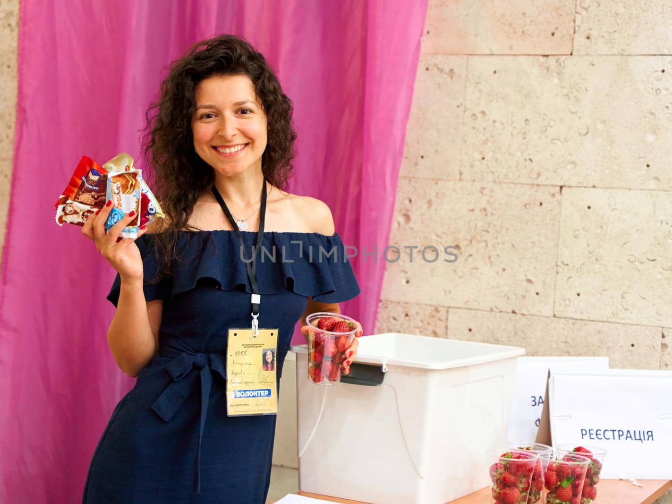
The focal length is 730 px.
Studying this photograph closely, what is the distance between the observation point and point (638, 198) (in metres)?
1.94

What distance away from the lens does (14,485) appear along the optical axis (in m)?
2.14

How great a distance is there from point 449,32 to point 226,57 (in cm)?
84

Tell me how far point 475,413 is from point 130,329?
2.36ft

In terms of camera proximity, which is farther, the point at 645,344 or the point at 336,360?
the point at 645,344

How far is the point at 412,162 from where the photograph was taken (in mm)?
2161

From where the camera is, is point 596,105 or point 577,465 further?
point 596,105

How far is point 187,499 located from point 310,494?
251mm

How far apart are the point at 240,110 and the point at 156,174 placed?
1.08ft

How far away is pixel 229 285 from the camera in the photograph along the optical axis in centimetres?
150

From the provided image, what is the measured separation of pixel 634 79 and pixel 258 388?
1292 mm

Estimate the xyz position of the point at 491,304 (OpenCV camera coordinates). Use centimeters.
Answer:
(45, 15, 208)

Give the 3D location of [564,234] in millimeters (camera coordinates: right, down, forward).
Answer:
(633, -47, 2006)

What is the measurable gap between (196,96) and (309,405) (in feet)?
2.29

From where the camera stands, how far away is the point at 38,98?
2091 millimetres

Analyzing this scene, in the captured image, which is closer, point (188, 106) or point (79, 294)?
point (188, 106)

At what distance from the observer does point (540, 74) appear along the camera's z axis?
2.02 metres

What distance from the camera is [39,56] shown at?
6.86ft

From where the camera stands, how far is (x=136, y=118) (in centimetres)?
208

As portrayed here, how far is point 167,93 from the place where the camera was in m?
1.60

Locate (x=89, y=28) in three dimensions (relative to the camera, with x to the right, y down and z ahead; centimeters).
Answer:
(-71, -65, 210)
